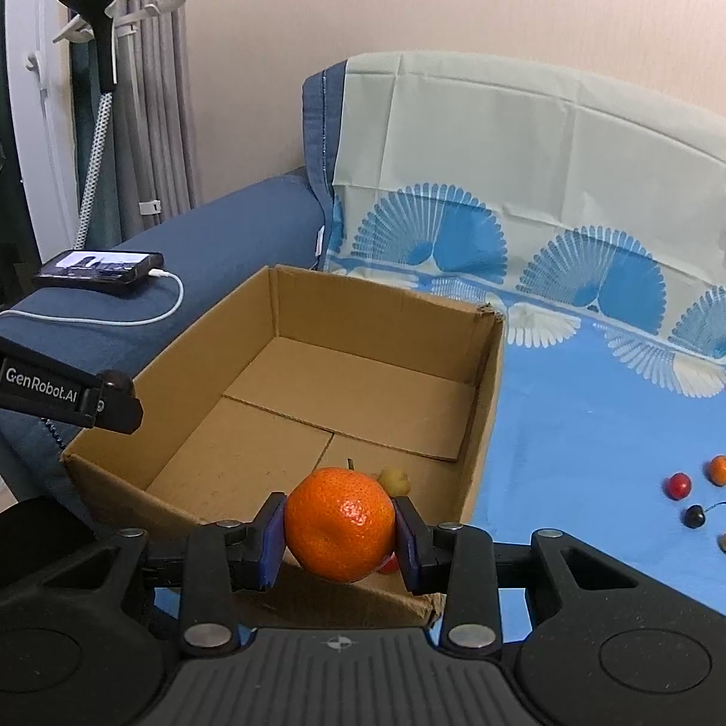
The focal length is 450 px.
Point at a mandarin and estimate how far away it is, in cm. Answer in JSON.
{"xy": [339, 524], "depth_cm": 12.2}
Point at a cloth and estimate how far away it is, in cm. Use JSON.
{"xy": [585, 449], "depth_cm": 47.0}
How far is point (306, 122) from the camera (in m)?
0.701
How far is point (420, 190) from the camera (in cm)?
69.3
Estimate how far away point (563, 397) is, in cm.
53.9
